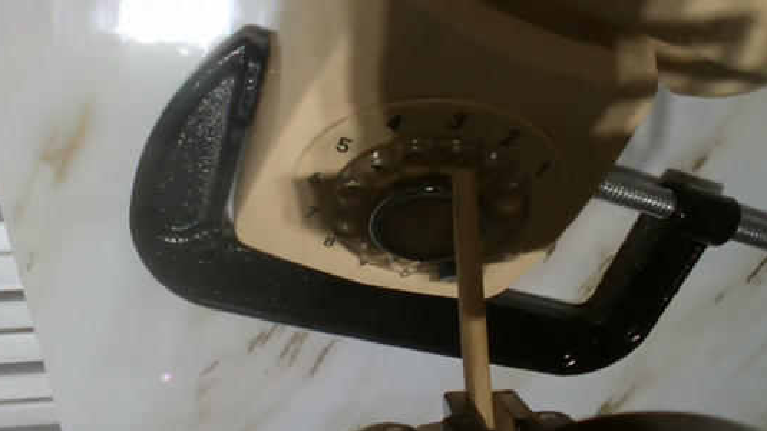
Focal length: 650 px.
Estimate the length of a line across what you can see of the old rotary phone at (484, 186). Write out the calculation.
Physical size ~ 30.8 cm
Opposite edges: (135, 186), (717, 186)
Size in pixels = 717 - 135 = 582 px
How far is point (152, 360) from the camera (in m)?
0.361
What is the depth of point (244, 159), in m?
0.278
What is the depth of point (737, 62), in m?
0.223
